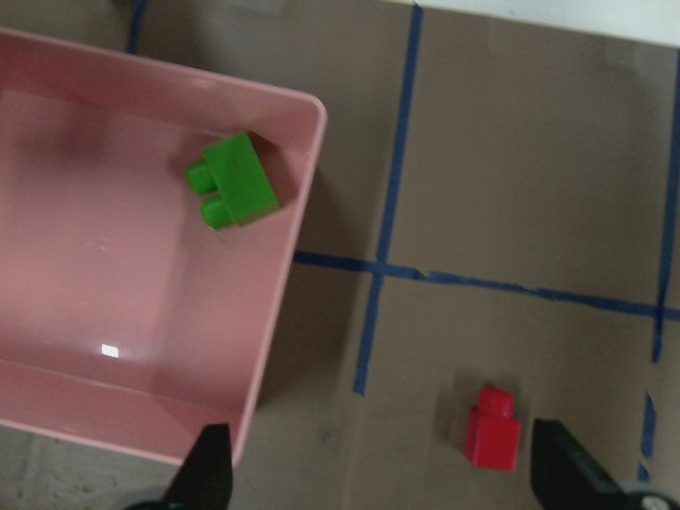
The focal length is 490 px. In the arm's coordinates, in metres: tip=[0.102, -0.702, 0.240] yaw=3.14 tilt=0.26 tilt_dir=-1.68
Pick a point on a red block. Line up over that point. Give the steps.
Red block: pixel (492, 428)
Going straight down, the gripper lands at: (351, 371)
Offset right in the picture ≈ 0.105 m
Offset up in the picture ≈ -0.043 m
Picture right, in the arm's axes = (cos(yaw), sin(yaw)) = (cos(3.14), sin(3.14)) = (-1.000, 0.002)
Picture up, in the arm's axes = (-sin(yaw), cos(yaw)) = (-0.002, -1.000)
Move = offset right × picture right + offset up × picture up = 0.105 × (-1.000, 0.002) + (-0.043) × (-0.002, -1.000) = (-0.105, 0.043) m
Goal = tip + move = (0.102, -0.702) + (-0.105, 0.043) = (-0.003, -0.659) m
Distance to move = √((-0.105)² + 0.043²) = 0.113 m
Lined up before moving (within 0.02 m)? 0.113 ≥ 0.02, so no
